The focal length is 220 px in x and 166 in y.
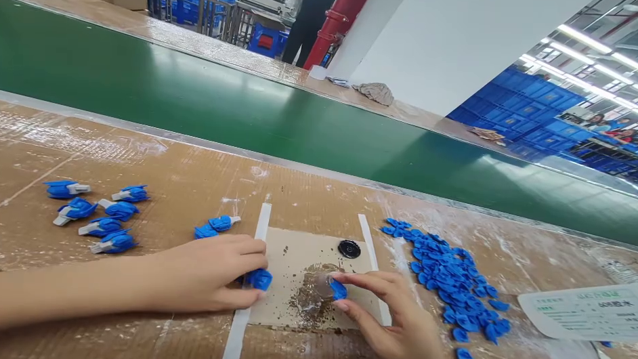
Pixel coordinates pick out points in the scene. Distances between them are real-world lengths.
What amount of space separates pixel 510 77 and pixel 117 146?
2340mm

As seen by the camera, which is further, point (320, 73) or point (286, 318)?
point (320, 73)

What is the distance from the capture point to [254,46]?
2602mm

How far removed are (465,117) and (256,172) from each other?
2095mm

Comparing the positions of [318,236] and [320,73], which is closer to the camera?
[318,236]

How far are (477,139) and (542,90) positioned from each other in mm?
707

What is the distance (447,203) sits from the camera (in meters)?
0.59

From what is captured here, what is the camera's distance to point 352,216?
398 millimetres

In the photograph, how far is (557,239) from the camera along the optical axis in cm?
69.4

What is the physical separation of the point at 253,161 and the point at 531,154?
2.50 m

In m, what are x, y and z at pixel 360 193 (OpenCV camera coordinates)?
(0.079, 0.039, 0.461)

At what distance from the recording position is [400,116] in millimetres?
1122

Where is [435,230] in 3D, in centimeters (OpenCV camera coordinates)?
(22.4, 13.5, 47.3)

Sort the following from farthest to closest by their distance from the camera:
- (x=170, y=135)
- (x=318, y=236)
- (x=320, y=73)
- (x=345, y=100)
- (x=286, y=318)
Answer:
(x=320, y=73) → (x=345, y=100) → (x=170, y=135) → (x=318, y=236) → (x=286, y=318)

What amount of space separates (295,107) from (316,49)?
56.6 centimetres

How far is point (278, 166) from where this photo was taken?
16.36 inches

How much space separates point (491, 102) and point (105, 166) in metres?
2.23

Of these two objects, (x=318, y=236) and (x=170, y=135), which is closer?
(x=318, y=236)

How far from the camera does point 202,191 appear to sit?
29.9 cm

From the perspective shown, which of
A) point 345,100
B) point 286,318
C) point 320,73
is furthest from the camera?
point 320,73

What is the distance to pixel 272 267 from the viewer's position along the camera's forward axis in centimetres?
26.0

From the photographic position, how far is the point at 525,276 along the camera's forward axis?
0.49m

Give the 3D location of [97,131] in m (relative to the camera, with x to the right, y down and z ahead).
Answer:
(-0.363, -0.106, 0.298)
